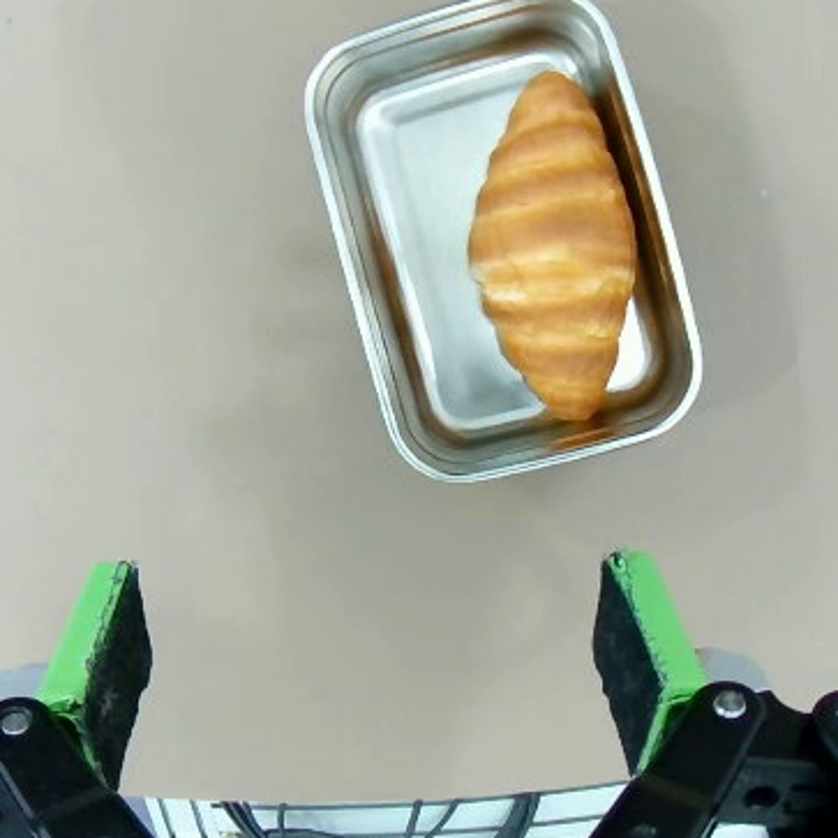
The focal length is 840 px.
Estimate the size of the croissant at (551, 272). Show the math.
Physical span ≈ 14.7 cm
Edges: (551, 72), (551, 414)
Span in pixels = 414 - 72 = 342 px
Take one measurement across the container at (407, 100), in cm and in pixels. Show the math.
Physical span ≈ 12.8 cm
Edges: (347, 276), (662, 192)
Span in pixels = √((662 - 347)² + (276 - 192)²) = 326 px
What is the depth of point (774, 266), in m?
0.34
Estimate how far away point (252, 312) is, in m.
0.40
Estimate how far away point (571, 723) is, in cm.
38.3
